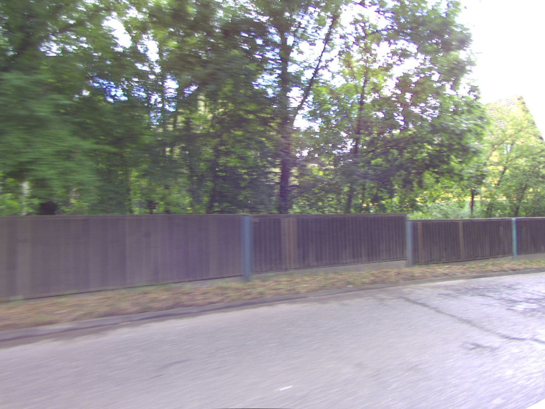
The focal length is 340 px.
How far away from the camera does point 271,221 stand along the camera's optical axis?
6.00 m

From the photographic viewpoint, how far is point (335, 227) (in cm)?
668

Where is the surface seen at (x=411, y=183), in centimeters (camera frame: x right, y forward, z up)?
(480, 1192, 71)

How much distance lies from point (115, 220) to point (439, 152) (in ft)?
31.0

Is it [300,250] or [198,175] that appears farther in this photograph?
[198,175]

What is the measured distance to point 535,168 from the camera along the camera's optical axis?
15.4 m

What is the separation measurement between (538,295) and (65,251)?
7.64 meters

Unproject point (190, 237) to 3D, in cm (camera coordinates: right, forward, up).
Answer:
(-128, 517, -49)

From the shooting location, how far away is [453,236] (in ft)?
27.5

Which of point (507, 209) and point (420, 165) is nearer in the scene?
point (420, 165)

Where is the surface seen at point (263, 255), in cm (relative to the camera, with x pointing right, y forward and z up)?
(-17, 593, -87)

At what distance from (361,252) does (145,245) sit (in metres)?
4.28

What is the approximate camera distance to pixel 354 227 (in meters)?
6.91

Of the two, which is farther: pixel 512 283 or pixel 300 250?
pixel 512 283

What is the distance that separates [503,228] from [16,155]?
11.0 meters

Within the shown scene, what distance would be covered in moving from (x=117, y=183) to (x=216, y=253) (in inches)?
106

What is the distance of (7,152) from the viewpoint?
423cm

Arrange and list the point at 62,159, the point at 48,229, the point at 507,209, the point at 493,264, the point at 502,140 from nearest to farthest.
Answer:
the point at 48,229 → the point at 62,159 → the point at 493,264 → the point at 502,140 → the point at 507,209

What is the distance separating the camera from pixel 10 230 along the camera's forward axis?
12.9 ft

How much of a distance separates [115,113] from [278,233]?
12.2 ft

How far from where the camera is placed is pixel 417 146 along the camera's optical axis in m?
10.8

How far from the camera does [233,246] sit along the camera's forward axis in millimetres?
5578

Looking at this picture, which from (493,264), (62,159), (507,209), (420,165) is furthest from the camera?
(507,209)
